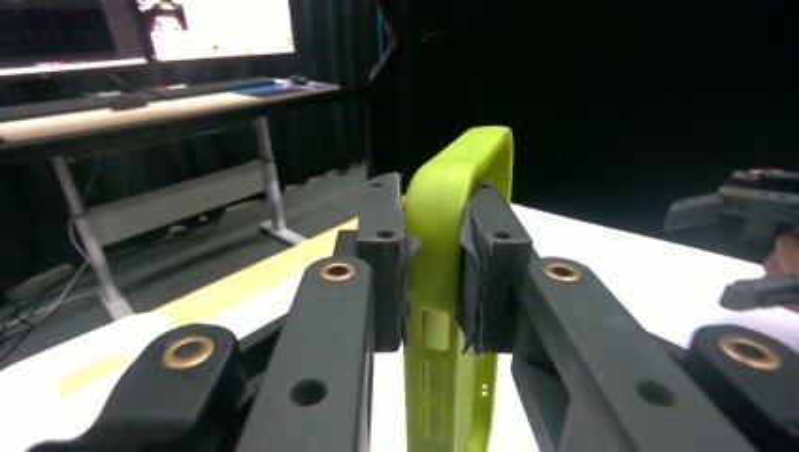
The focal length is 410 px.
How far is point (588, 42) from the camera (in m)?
1.119
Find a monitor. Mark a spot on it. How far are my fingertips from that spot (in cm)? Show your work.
Where the fingertips would meet: at (435, 233), depth ≈ 11.2 cm
Monitor: at (195, 29), depth ≈ 151.3 cm
Forward = object depth − fingertip depth = 151.3 − 11.2 = 140.1 cm
Right of the fingertips ≈ -77.1 cm
Down from the fingertips ≈ -73.8 cm
Total distance = √(forward² + right² + down²) = √(140.1² + (-77.1)² + (-73.8)²) = 176.1 cm
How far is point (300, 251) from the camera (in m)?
0.598
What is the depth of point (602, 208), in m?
1.222
